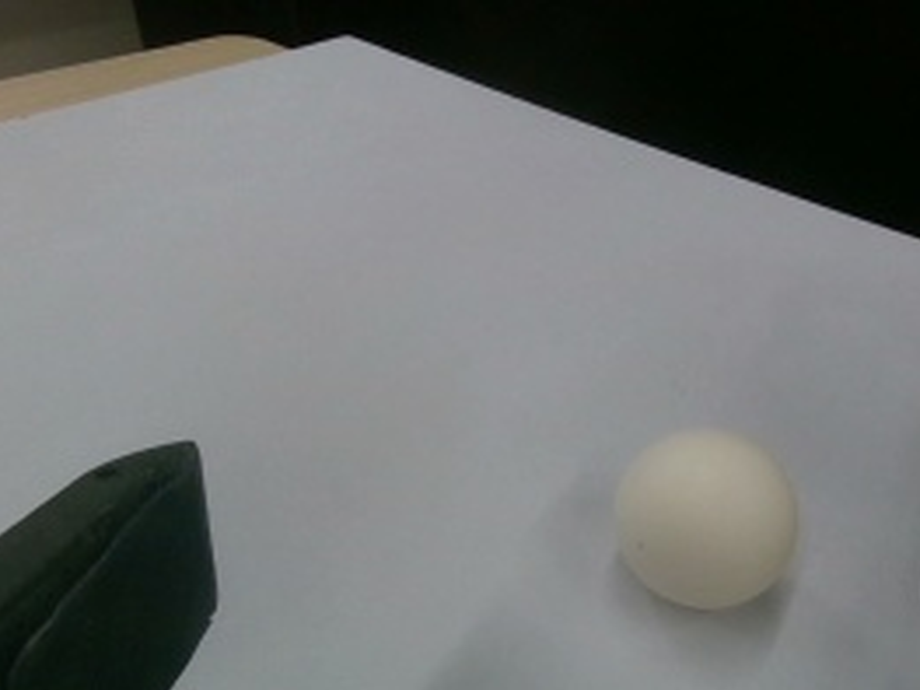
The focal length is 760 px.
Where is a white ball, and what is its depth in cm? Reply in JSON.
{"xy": [708, 499], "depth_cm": 15.6}
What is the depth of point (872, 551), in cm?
19.7
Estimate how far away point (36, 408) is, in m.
0.202
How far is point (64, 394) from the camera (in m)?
0.207
